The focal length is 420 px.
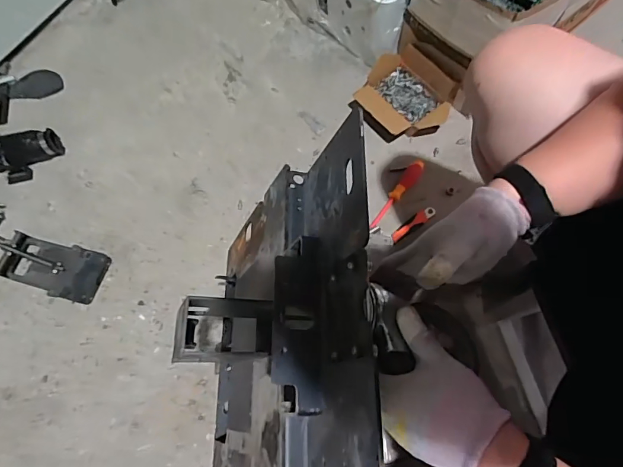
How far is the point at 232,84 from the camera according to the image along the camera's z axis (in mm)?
1094

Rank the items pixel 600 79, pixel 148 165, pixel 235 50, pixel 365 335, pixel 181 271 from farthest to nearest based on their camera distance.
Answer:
pixel 235 50 → pixel 148 165 → pixel 181 271 → pixel 600 79 → pixel 365 335

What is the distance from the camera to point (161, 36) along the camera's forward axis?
1146 mm

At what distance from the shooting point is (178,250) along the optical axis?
0.94 meters

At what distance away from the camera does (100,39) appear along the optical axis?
3.743 feet

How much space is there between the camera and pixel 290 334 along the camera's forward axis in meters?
0.42

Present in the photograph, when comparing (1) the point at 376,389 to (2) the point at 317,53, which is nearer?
(1) the point at 376,389

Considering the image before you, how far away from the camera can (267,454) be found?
0.45 meters

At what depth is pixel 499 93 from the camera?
488mm

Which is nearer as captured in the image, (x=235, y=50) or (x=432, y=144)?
(x=432, y=144)

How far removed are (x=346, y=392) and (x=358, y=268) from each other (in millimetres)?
111

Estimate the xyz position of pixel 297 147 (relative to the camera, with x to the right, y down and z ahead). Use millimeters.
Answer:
(-34, -206, 1011)

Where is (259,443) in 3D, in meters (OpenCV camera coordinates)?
(-0.058, 0.239, 0.477)

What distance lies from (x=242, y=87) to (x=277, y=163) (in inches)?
10.09

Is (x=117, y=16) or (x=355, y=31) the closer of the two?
(x=355, y=31)

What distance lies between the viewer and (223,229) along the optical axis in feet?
3.11

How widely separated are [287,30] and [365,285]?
96.8 cm

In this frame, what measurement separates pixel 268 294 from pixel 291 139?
56.4cm

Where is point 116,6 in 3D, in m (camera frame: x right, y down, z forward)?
(-0.542, -0.630, 1.180)

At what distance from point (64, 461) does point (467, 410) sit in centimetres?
79.2

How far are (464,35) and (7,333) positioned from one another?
1127mm

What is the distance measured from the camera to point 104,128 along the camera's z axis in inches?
41.53

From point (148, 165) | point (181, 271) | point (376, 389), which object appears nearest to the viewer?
point (376, 389)
